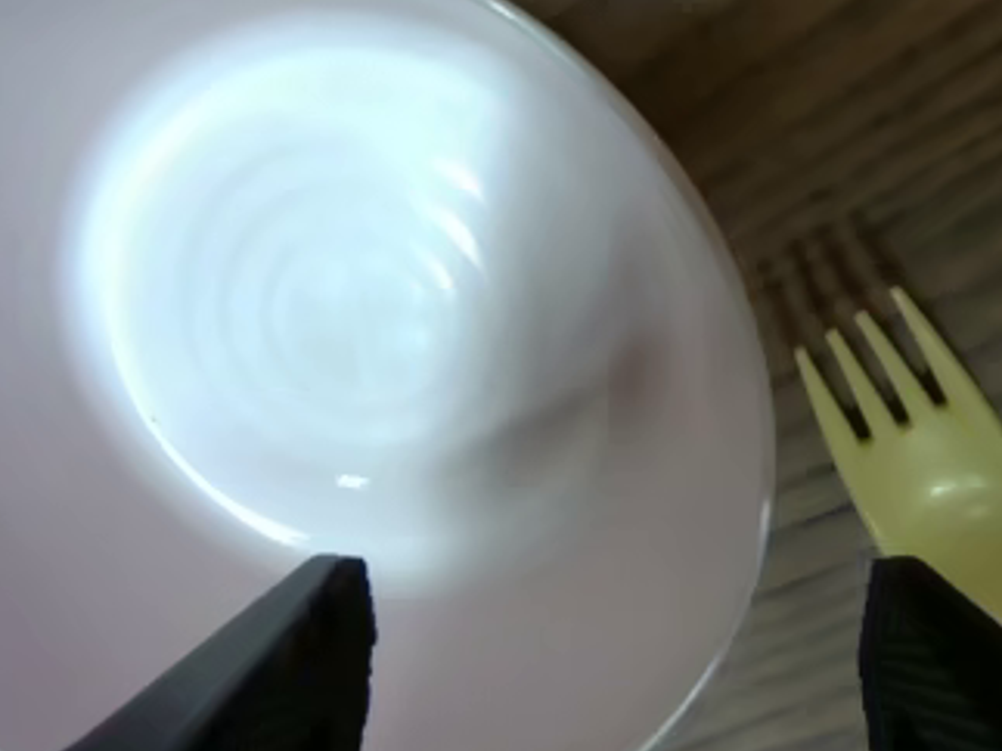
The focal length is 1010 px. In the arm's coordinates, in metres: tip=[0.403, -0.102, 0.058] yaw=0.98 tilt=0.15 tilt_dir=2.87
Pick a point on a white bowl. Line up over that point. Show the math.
White bowl: at (246, 283)
Where the gripper would land: (617, 384)
Gap right in the image ≈ -0.057 m
Gap up in the image ≈ 0.011 m
Image right, in the arm's axes = (cos(yaw), sin(yaw)) = (cos(0.98), sin(0.98)) = (0.557, 0.830)
Image up, in the arm's axes = (-sin(yaw), cos(yaw)) = (-0.830, 0.557)
Move = gap right × image right + gap up × image up = -0.057 × (0.557, 0.830) + 0.011 × (-0.830, 0.557) = (-0.041, -0.041) m
New position = tip + move = (0.403, -0.102) + (-0.041, -0.041) = (0.362, -0.143) m
Length of the move = √((-0.041)² + (-0.041)²) = 0.058 m
Already lined up (within 0.02 m)? 0.058 ≥ 0.02, so no
